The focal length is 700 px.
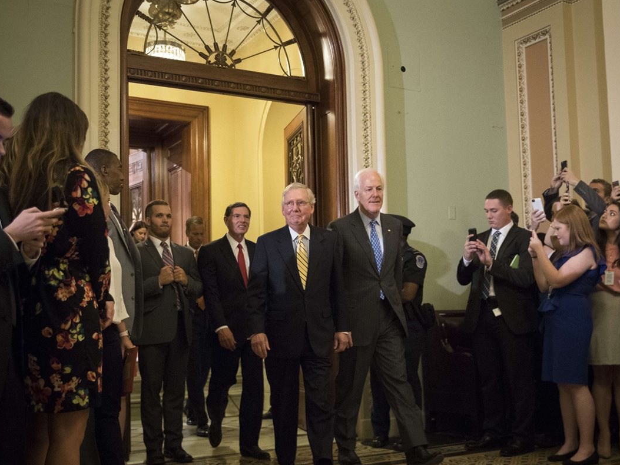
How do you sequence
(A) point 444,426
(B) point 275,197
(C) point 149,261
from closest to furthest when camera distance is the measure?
(C) point 149,261, (A) point 444,426, (B) point 275,197

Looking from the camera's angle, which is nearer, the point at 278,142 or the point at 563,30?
the point at 563,30

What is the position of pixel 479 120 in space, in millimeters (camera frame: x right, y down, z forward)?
(1399, -925, 5748)

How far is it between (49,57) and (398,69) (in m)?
2.56

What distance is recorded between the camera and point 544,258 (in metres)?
3.90

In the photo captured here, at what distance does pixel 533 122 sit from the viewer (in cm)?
573

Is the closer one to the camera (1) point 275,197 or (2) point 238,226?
(2) point 238,226

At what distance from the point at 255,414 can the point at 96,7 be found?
105 inches

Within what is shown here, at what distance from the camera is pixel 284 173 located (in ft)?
25.6

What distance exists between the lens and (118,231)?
3.18 meters

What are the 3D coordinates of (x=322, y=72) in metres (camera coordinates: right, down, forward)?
(0.10, -1.25, 5.44)

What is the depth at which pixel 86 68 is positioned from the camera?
421 centimetres

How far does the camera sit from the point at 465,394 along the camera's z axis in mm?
4677

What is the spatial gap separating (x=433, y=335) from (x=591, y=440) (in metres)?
1.40

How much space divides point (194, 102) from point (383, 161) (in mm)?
3764

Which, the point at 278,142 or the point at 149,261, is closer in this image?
the point at 149,261

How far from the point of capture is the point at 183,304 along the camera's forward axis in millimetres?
4176

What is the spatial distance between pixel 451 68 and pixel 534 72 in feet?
2.33

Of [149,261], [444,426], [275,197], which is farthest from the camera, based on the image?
[275,197]

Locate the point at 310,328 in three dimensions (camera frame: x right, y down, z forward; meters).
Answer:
(0.00, 0.48, 3.47)

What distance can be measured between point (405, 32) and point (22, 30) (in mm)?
2819

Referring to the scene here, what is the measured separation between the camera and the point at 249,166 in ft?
27.1

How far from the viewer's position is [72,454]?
209 centimetres
